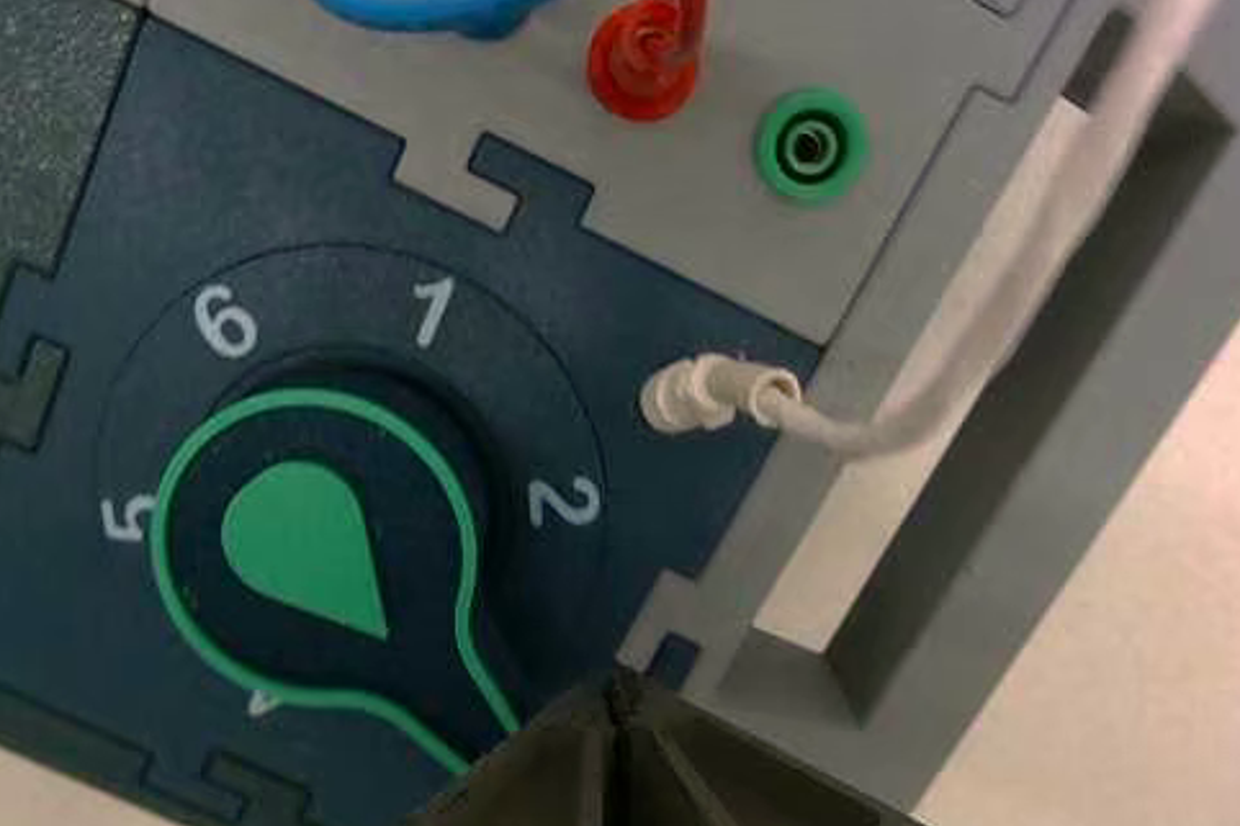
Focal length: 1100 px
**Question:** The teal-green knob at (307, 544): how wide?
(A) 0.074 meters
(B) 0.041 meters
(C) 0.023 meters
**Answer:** B

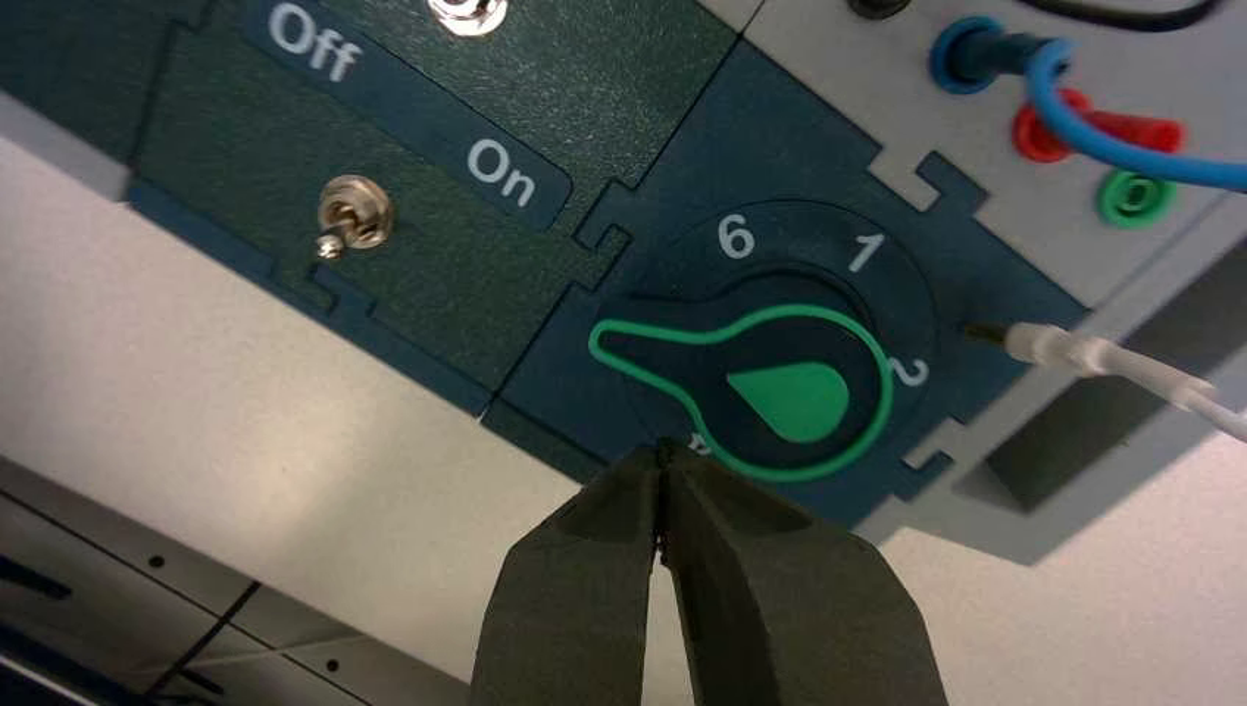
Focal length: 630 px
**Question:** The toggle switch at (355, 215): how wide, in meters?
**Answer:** 0.016 meters.

